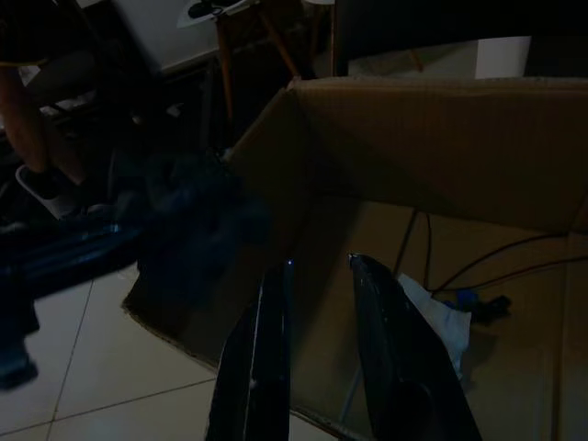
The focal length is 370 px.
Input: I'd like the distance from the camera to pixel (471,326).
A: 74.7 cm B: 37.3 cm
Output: B
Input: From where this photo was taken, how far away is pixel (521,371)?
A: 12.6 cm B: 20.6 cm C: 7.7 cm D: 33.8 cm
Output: D
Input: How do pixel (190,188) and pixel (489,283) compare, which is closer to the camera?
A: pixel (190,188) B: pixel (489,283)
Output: A
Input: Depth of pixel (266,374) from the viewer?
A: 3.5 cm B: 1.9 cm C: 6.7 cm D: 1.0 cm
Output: C
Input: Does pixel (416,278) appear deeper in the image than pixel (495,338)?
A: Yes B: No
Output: A
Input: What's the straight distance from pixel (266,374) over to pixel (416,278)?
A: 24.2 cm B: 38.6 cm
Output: B
